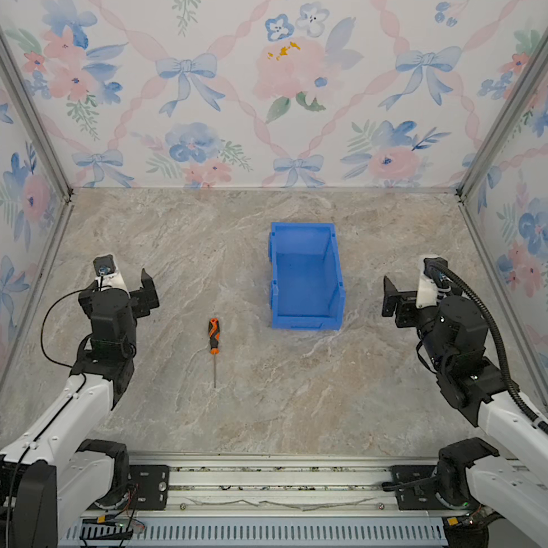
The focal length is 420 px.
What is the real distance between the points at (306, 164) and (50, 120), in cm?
69.4
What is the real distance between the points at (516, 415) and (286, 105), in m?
0.796
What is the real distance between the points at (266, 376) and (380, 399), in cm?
23.6
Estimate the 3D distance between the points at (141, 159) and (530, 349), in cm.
108.8
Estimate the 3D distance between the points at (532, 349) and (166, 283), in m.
0.879
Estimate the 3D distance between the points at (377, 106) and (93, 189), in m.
0.824
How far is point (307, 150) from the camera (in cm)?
115.8
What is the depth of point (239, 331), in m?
0.952
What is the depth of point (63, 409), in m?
0.529
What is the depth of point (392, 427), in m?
0.825
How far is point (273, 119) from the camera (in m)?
1.084
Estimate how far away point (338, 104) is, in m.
1.050
